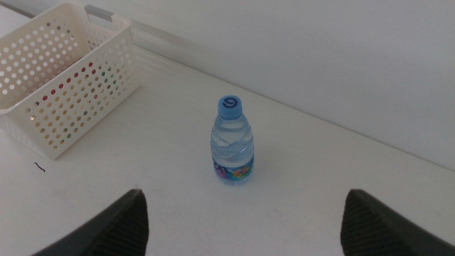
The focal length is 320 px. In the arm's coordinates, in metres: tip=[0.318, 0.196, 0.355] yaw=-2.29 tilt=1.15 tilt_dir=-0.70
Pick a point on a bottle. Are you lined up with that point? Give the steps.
Bottle: at (231, 141)
Spot straight below the gripper: below the image
Gap right in the image: about -0.009 m
Gap up in the image: about 0.241 m
Image right, in the arm's axes = (cos(yaw), sin(yaw)) = (cos(-2.29), sin(-2.29)) = (-0.659, -0.752)
Image up, in the arm's axes = (-sin(yaw), cos(yaw)) = (0.752, -0.659)
Move = gap right * image right + gap up * image up = -0.009 * (-0.659, -0.752) + 0.241 * (0.752, -0.659) = (0.187, -0.152) m
New position = tip + move = (0.318, 0.196) + (0.187, -0.152) = (0.505, 0.044) m
Distance to move = sqrt(0.187^2 + (-0.152)^2) = 0.241 m
Lined up (within 0.02 m)? 0.241 >= 0.02, so no
